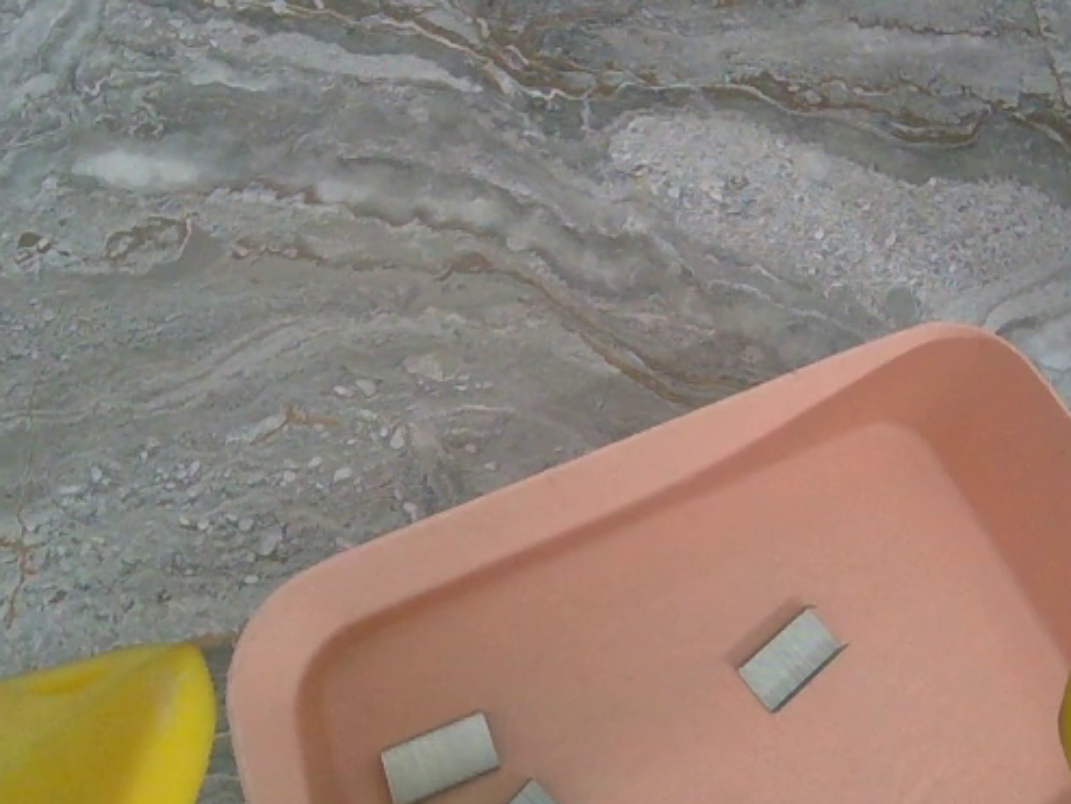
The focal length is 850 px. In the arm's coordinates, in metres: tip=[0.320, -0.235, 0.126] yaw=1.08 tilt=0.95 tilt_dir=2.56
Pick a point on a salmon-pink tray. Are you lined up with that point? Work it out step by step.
Salmon-pink tray: at (569, 503)
Spot straight below the gripper: (575, 762)
Gap right in the image ≈ -0.004 m
Gap up in the image ≈ 0.049 m
Image right, in the arm's axes = (cos(yaw), sin(yaw)) = (cos(1.08), sin(1.08)) = (0.471, 0.882)
Image up, in the arm's axes = (-sin(yaw), cos(yaw)) = (-0.882, 0.471)
Move = gap right · image right + gap up · image up = -0.004 · (0.471, 0.882) + 0.049 · (-0.882, 0.471) = (-0.045, 0.020) m
Target = tip + move = (0.320, -0.235) + (-0.045, 0.020) = (0.275, -0.215) m
Distance to move = √((-0.045)² + 0.020²) = 0.049 m
Lined up (within 0.02 m)? 0.049 ≥ 0.02, so no
